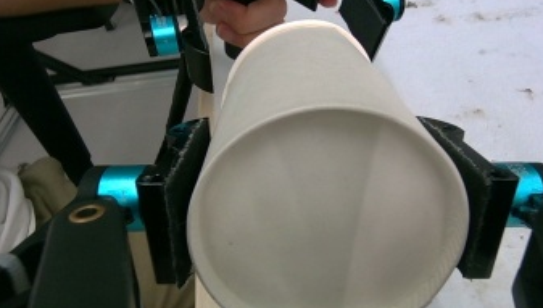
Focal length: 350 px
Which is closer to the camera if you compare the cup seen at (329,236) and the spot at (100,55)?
the cup seen at (329,236)

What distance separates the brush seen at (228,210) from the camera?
not in the image

